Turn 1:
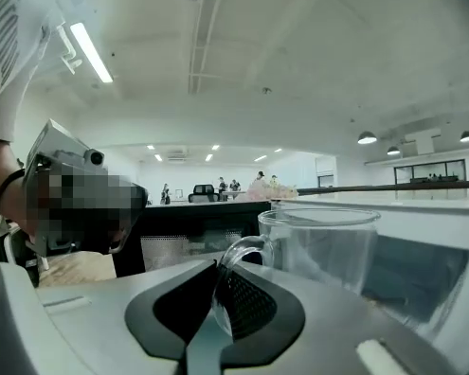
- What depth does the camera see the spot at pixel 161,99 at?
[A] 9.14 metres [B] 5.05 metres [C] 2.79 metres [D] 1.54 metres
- C
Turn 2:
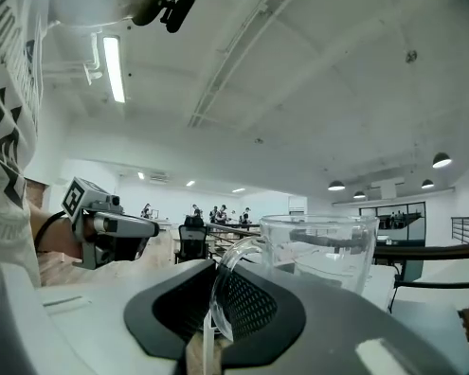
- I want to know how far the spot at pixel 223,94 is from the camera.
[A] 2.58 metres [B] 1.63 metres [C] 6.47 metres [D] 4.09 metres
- A
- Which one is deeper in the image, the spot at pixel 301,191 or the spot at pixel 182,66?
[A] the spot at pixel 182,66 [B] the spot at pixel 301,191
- B
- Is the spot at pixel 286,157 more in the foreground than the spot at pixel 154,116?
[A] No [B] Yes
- A
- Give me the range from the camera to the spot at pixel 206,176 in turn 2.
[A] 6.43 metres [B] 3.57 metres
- B
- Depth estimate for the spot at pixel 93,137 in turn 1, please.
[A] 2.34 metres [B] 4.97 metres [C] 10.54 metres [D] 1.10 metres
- A
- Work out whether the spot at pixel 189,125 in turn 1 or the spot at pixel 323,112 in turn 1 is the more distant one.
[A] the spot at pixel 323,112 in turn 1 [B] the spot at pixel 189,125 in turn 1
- A
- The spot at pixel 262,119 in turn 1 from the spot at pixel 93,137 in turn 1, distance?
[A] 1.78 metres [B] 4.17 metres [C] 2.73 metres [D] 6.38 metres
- B
